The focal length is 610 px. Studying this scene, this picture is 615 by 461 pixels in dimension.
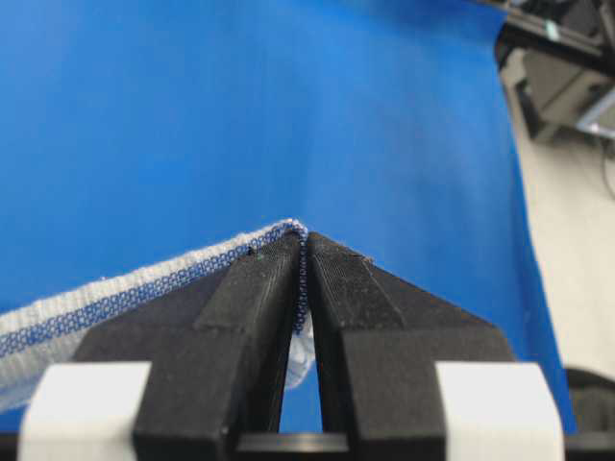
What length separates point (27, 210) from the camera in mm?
308

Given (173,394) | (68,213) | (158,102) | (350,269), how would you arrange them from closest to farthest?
(173,394), (350,269), (68,213), (158,102)

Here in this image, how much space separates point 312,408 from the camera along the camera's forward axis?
312 millimetres

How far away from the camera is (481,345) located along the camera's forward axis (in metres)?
0.086

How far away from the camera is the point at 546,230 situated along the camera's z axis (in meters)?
1.549

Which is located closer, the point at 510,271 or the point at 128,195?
the point at 128,195

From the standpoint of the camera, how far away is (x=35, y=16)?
0.368 metres

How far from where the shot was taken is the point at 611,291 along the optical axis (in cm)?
152.9

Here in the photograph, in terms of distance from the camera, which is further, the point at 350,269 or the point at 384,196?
the point at 384,196

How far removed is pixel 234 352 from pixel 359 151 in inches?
13.32

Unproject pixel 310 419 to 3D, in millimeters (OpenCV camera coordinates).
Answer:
(7, 97, 309)

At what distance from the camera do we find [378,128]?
43.2 cm

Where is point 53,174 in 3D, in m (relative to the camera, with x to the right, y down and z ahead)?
(-0.129, -0.028, 0.323)

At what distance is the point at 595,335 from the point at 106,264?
1.402 meters

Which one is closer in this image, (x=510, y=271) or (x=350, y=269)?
(x=350, y=269)

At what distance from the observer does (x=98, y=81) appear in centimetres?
36.2

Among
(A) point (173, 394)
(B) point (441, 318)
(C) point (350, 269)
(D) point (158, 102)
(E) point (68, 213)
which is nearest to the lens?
(A) point (173, 394)

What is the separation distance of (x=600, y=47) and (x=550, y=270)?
1002 millimetres

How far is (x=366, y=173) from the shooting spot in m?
0.406

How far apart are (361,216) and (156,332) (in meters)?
0.302

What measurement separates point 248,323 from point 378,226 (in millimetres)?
297

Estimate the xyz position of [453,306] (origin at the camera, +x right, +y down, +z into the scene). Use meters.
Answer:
(0.027, 0.014, 0.104)

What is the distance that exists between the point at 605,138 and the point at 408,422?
200.9 centimetres
